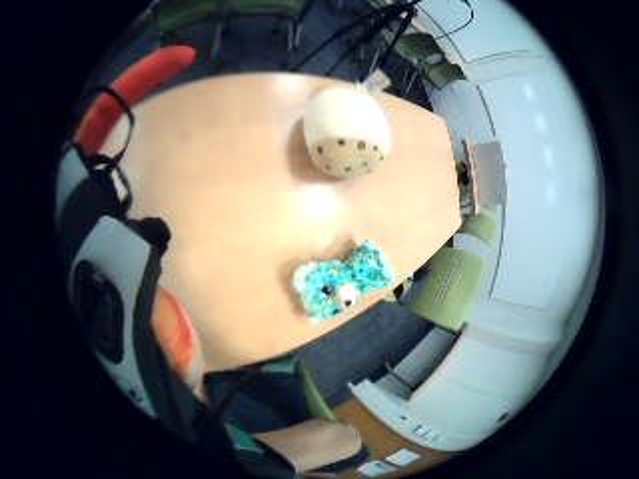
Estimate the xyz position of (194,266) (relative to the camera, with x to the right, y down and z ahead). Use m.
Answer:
(-0.146, 0.041, 0.133)

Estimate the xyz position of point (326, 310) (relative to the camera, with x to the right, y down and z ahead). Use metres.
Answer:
(0.002, 0.097, 0.170)

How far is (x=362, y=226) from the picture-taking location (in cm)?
23.4

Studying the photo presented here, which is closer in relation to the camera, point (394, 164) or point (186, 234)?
point (186, 234)

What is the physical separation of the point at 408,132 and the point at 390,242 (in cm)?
26.1

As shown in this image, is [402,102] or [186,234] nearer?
[186,234]

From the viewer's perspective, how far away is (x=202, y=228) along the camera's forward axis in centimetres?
13.4

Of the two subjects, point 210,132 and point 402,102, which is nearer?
point 210,132

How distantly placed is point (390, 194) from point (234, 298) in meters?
0.29

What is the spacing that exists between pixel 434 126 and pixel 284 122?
0.48 meters

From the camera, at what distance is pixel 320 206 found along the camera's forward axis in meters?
0.20

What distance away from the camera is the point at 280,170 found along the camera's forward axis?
169 millimetres

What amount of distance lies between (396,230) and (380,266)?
0.12 m

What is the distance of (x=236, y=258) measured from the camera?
0.15 meters

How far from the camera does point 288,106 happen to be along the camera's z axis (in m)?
0.16

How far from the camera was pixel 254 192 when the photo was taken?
158 millimetres

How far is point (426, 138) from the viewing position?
0.32m

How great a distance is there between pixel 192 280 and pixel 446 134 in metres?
0.77

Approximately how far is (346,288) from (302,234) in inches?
3.34

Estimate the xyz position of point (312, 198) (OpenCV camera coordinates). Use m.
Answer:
(-0.015, -0.041, 0.191)

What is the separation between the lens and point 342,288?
0.542 feet
